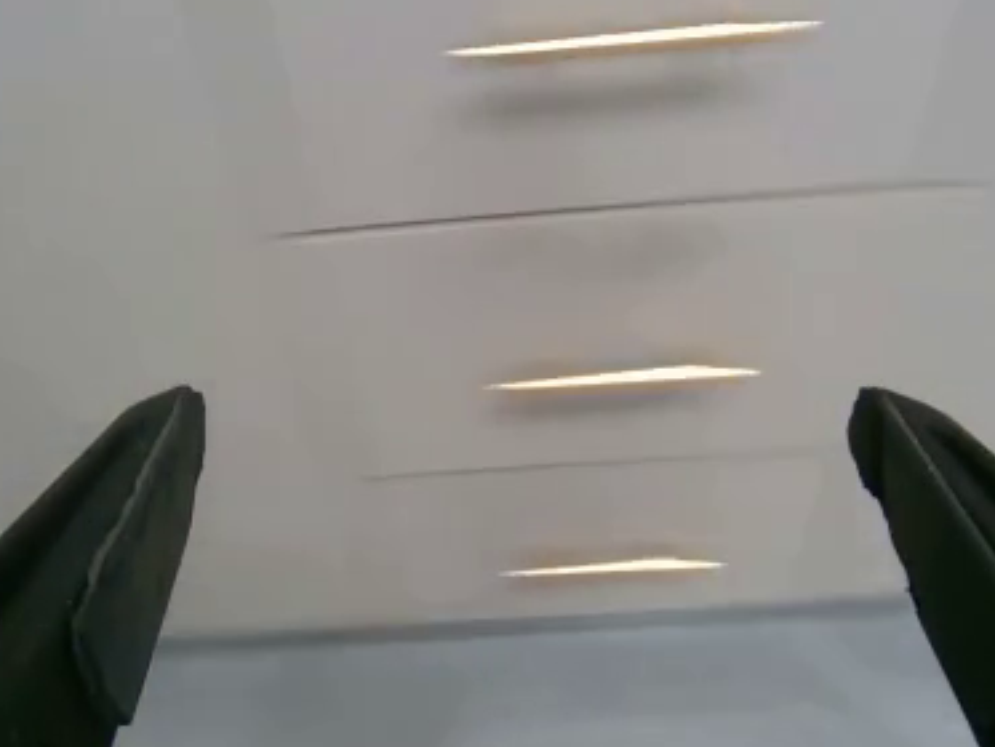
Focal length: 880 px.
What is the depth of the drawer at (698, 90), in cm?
49.1
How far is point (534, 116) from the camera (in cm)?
48.9
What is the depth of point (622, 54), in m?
0.466
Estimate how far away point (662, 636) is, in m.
0.885
